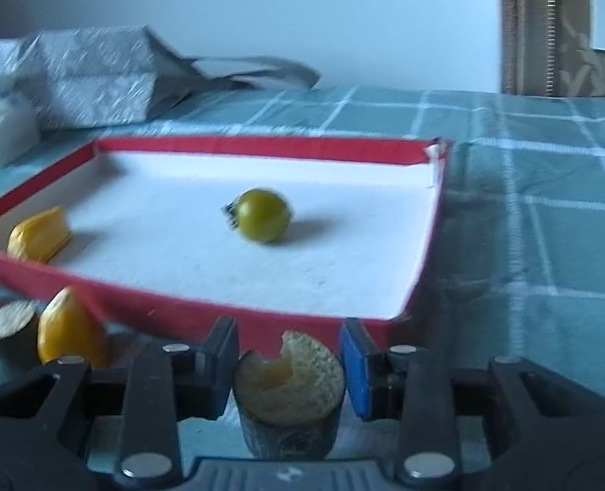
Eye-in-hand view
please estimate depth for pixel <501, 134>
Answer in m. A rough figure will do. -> 0.43 m.
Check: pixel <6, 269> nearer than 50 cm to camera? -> Yep.
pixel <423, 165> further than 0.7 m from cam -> Nope.
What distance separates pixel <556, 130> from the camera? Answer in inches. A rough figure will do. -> 17 in.
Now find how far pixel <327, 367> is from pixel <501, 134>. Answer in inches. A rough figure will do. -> 15 in.
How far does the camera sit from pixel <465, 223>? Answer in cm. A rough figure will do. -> 30 cm.
